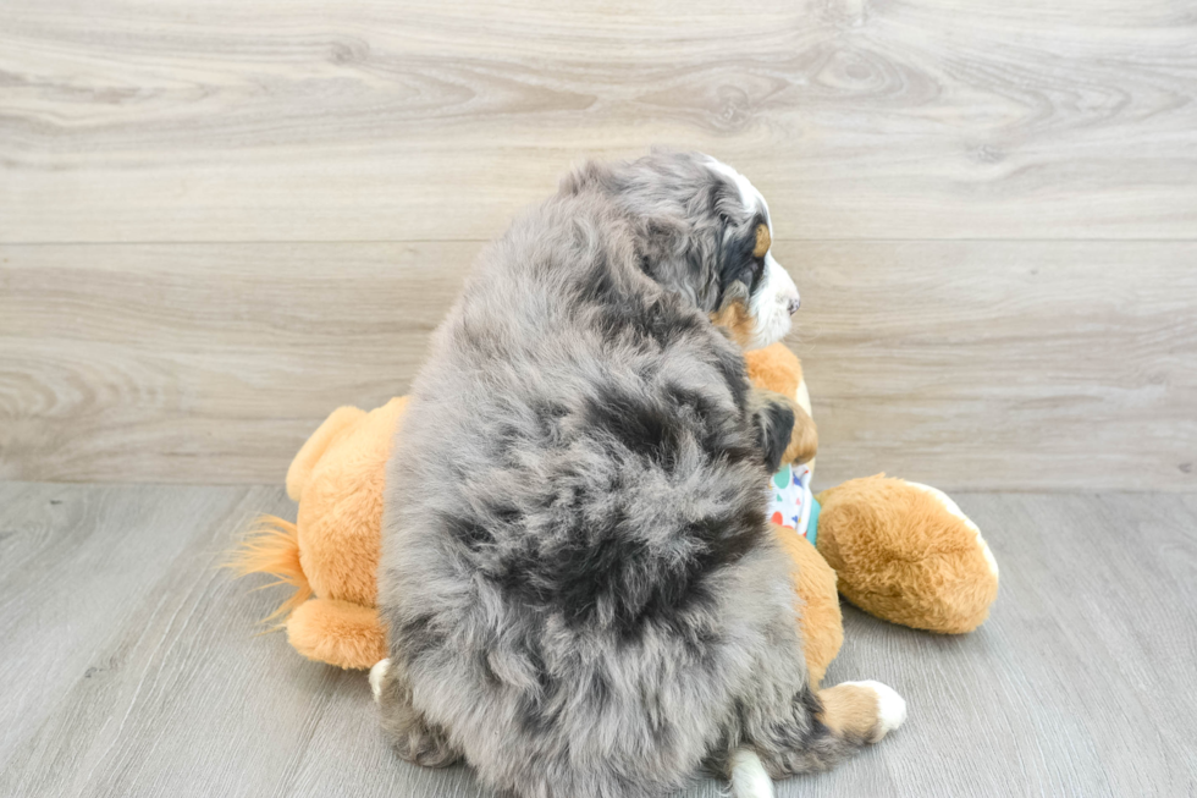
Query: Checking: how far is the orange plush stuffed animal at x=847, y=527 from my camera right now? (in centimeters) Just the number.
Result: 55.1
Query: Tell me how long the orange plush stuffed animal at x=847, y=527 is, end to end. (in centimeters) Just the number.
Result: 38.0
